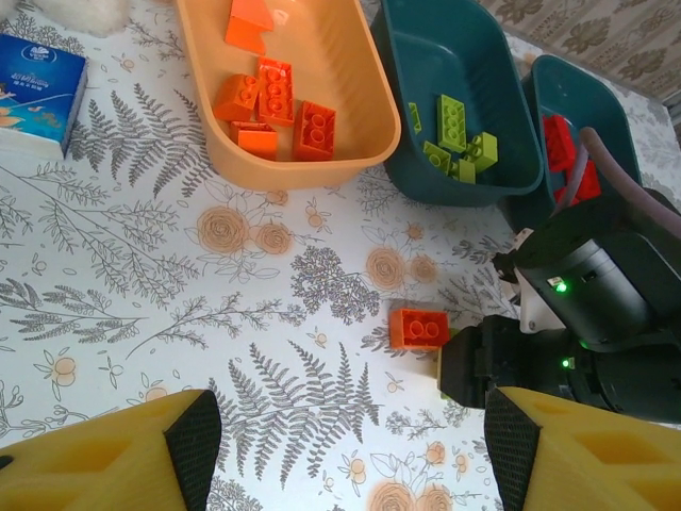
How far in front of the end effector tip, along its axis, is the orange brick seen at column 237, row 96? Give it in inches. About 11 in
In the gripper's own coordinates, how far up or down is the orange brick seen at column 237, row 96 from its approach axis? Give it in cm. Up 4 cm
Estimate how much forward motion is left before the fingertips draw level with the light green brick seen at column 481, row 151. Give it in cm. About 38 cm
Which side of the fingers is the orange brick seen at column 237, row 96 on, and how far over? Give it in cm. Left 9 cm
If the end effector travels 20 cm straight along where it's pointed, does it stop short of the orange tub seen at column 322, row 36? Yes
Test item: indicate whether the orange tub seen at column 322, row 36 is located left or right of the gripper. Left
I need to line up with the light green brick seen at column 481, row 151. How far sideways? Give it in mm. Right 143 mm
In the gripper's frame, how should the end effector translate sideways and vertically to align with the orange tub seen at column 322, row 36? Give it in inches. Left 1 in, up 4 in
